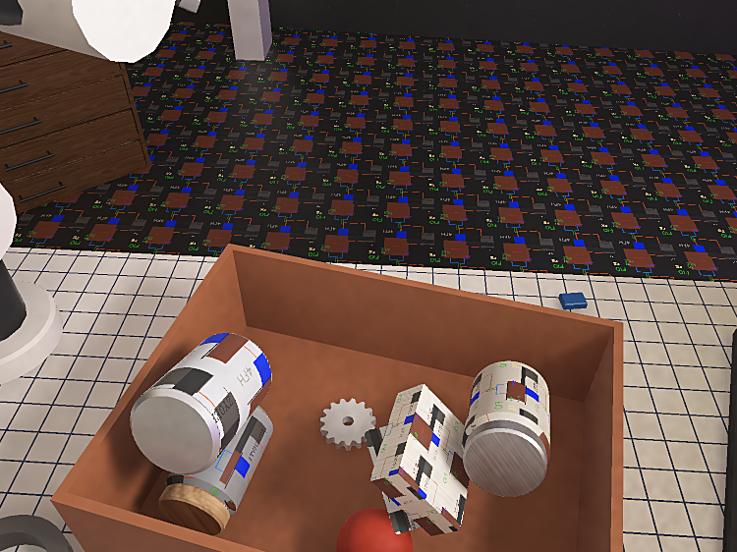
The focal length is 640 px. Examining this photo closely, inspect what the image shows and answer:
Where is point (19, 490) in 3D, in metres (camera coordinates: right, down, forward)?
(-0.325, 0.200, 0.601)

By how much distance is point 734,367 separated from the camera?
0.696 metres

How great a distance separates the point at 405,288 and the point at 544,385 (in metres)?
0.163

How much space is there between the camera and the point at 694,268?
1927 millimetres

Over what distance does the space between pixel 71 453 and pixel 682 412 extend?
61.9 centimetres

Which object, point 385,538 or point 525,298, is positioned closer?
point 385,538

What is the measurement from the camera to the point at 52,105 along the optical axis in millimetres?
1972

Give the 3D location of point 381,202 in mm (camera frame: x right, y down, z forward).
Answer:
(44, -245, 2159)

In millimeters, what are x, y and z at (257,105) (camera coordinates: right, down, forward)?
(-452, -696, 2638)

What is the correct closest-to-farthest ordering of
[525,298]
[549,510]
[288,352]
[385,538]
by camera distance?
[385,538] < [549,510] < [288,352] < [525,298]

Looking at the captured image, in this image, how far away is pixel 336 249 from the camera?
198.1 cm

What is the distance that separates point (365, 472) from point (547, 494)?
0.171m

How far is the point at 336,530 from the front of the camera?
571 millimetres

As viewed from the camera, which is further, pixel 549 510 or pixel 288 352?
pixel 288 352

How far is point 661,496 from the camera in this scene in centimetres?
59.9

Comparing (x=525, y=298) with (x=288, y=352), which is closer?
(x=288, y=352)

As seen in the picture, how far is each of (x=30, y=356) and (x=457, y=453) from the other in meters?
0.468

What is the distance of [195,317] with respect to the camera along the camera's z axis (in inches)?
24.29

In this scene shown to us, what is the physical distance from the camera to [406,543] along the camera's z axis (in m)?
0.512

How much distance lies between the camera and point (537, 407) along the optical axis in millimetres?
512

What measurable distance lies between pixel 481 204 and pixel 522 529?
65.62 inches

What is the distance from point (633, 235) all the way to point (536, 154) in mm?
516

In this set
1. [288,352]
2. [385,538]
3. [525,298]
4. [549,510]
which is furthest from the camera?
[525,298]
